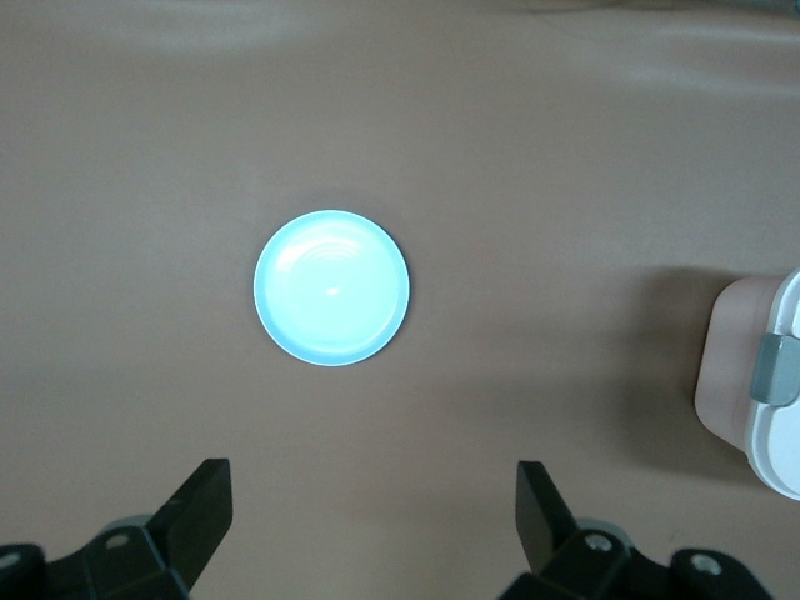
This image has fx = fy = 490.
Question: How far does the blue plate at 331,286 sit from the gripper fingertips, in cm? Number only.
Answer: 43.9

